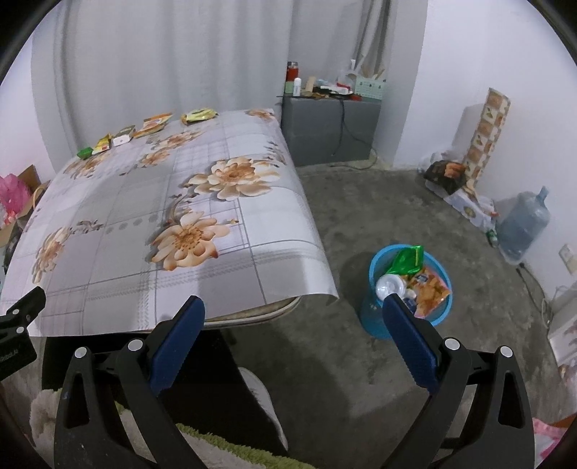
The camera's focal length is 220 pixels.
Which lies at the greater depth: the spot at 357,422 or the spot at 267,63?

the spot at 267,63

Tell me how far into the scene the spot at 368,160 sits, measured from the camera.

131 centimeters

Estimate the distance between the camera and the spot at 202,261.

19 centimeters

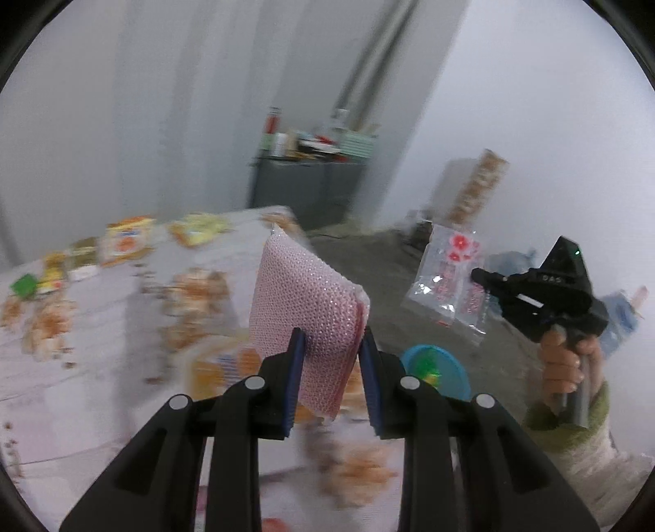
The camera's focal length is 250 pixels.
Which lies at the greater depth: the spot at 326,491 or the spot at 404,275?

the spot at 404,275

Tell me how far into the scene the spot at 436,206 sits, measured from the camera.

167 centimeters

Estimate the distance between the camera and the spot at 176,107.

60 centimeters

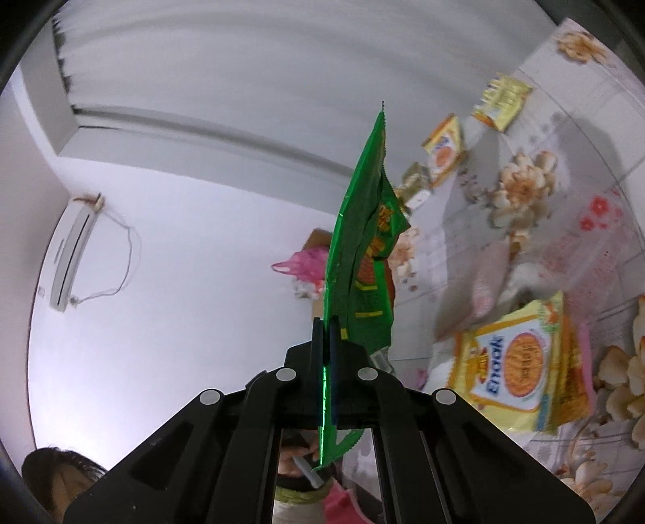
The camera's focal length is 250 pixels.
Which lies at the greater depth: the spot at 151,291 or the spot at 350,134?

the spot at 151,291

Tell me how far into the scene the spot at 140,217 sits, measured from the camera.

140 centimeters

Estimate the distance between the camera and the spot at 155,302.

138 centimeters

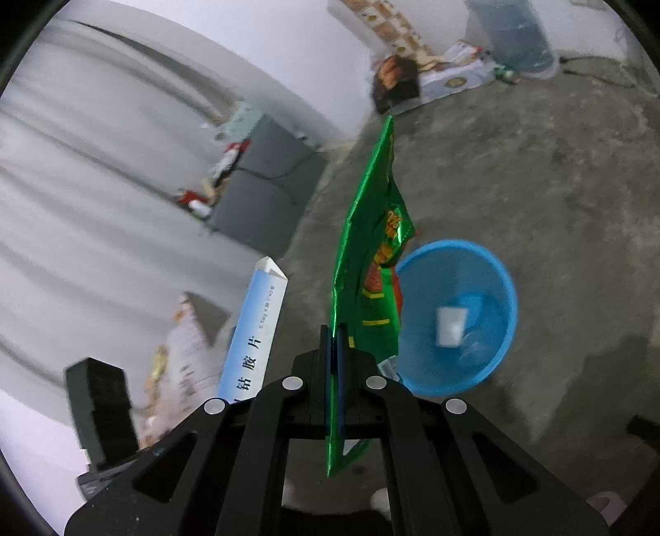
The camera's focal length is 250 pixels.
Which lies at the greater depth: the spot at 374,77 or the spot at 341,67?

the spot at 341,67

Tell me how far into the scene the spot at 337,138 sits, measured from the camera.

114 centimeters

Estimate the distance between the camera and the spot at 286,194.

111 centimeters

